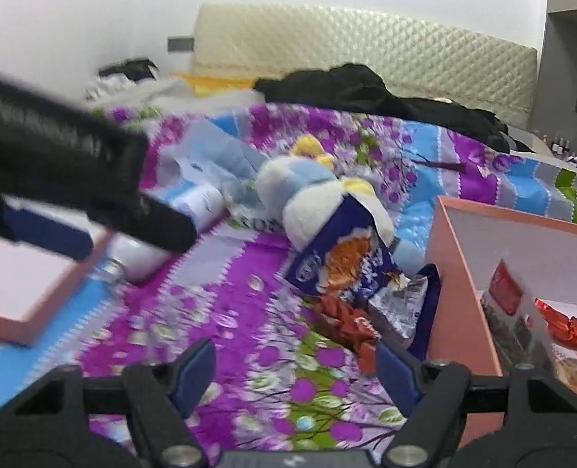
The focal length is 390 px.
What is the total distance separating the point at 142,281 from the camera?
1.413ft

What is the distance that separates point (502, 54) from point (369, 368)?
78.02 inches

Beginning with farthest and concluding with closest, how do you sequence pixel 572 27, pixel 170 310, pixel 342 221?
pixel 572 27, pixel 342 221, pixel 170 310

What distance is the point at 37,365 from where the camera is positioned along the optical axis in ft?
0.93

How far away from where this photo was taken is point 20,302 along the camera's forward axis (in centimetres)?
36.3

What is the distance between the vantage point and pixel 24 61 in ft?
4.00

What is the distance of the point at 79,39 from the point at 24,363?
1860 millimetres

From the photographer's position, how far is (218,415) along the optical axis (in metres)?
0.26

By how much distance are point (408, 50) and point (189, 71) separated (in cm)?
117.9

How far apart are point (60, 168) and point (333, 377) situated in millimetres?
290

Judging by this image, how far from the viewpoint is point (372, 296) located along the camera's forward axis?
1.281 feet

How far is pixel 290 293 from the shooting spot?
434 millimetres

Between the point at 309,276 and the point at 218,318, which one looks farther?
the point at 309,276

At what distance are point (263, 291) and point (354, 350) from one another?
12.8 centimetres

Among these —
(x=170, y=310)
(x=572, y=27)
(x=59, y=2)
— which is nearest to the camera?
(x=170, y=310)

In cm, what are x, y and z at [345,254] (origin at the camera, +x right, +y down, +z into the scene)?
(6.3, 2.2, 41.8)

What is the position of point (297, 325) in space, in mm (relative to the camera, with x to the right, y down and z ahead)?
(9, 92, 381)

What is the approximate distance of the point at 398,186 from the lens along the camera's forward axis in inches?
26.58

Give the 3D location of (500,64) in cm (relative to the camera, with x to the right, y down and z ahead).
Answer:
(109.5, -90.2, 165.5)

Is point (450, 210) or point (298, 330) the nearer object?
point (298, 330)

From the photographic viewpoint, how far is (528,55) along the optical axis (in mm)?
1609

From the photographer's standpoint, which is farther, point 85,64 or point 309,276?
point 85,64

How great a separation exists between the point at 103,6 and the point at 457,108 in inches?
71.93
